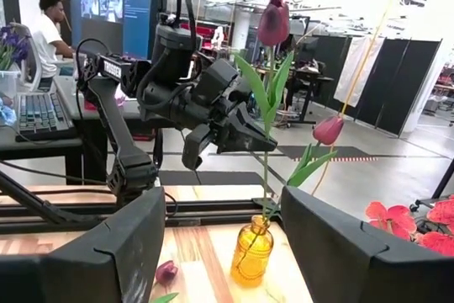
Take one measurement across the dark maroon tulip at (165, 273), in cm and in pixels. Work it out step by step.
Physical size ≈ 3.9 cm
Edges: (157, 281), (174, 265)
Apparent size = sqrt((174 - 157)^2 + (281 - 265)^2) = 23 px
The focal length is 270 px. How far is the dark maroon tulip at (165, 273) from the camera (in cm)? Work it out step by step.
Depth = focal length * physical size / apparent size = 270 * 3.9 / 23 = 45.8 cm
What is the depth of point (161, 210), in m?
0.093
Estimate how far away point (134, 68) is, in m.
0.424
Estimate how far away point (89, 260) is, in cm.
5.4
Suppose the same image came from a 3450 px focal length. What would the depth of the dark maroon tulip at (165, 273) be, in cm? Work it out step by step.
Depth = focal length * physical size / apparent size = 3450 * 3.9 / 23 = 585.0 cm
